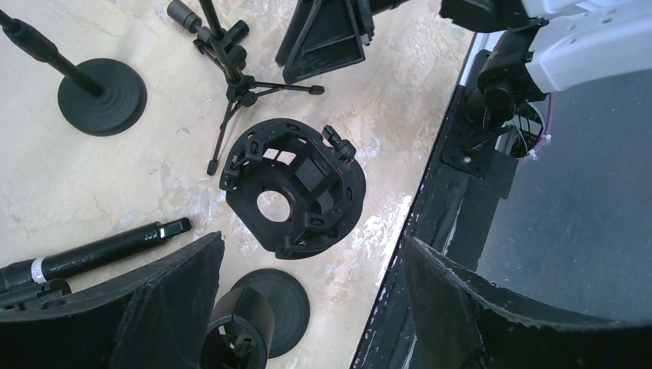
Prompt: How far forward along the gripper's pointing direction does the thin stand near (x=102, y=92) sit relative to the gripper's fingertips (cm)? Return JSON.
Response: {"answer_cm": 30.8}

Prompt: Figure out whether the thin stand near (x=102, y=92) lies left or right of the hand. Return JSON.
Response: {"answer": "left"}

